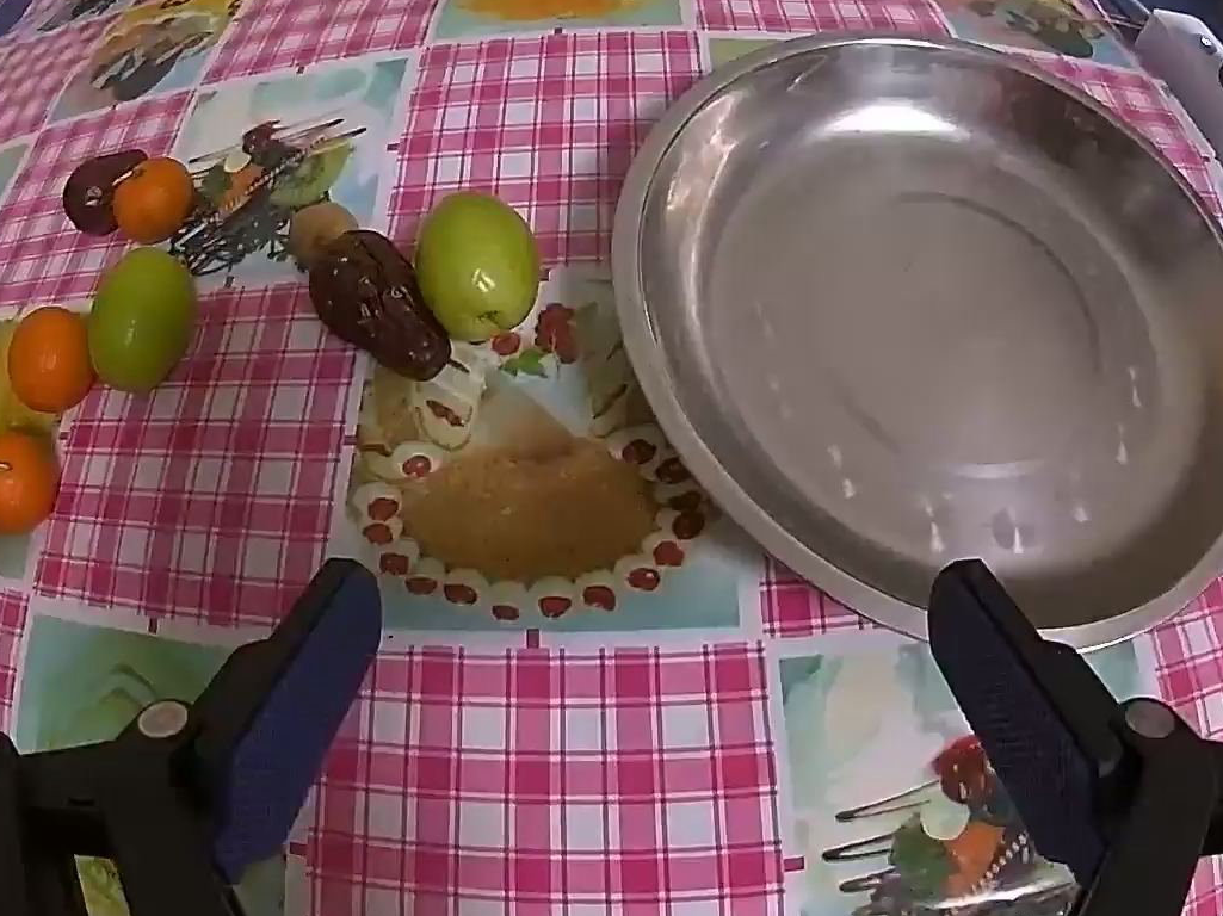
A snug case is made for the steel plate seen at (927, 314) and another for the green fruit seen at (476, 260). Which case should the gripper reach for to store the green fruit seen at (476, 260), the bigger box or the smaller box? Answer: The smaller box
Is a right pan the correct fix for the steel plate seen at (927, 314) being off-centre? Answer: Yes
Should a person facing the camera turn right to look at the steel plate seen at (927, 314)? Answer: No
